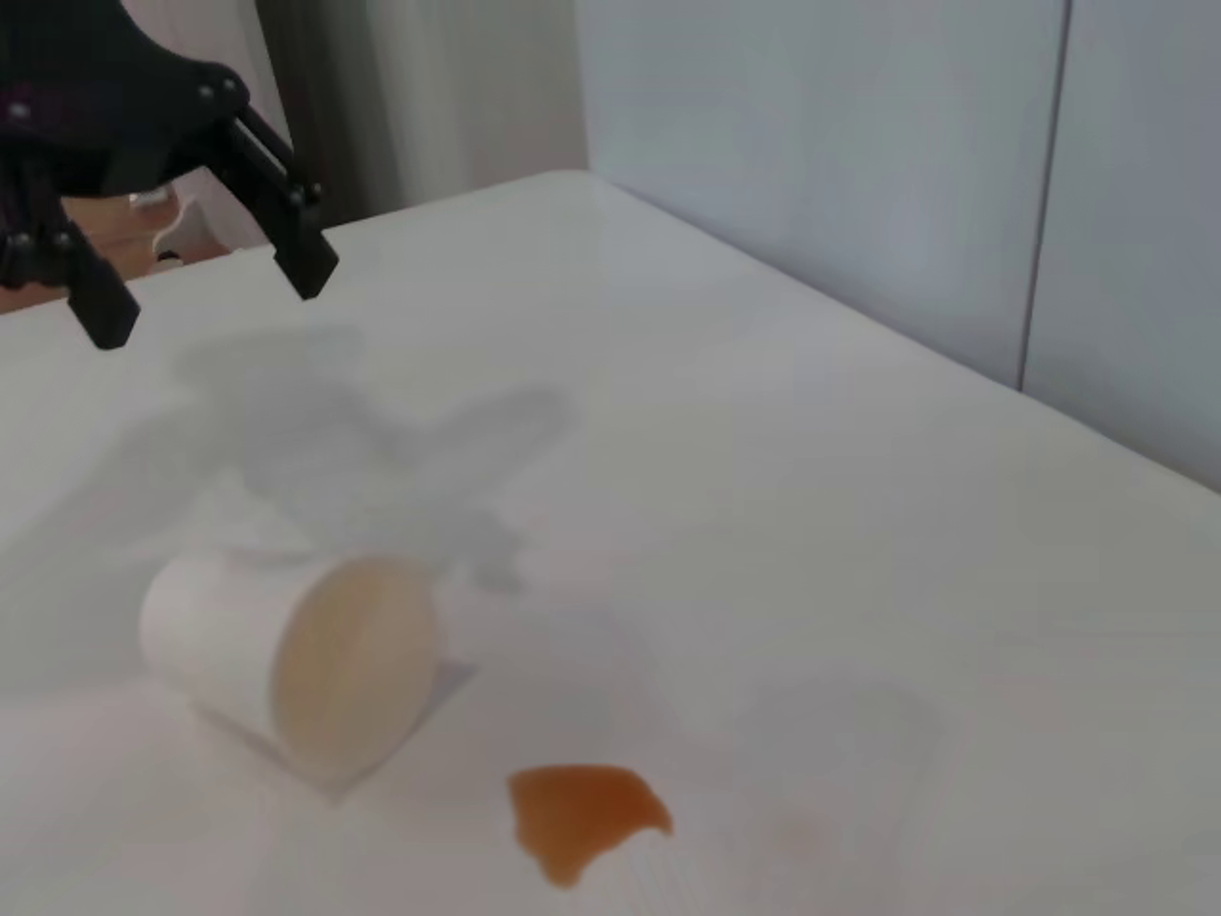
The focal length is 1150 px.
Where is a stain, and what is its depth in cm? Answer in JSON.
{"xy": [579, 811], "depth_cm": 37.3}
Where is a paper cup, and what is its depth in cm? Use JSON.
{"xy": [308, 649], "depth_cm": 37.1}
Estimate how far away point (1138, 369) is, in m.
0.522
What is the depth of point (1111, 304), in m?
0.522
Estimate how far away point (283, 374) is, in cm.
64.3
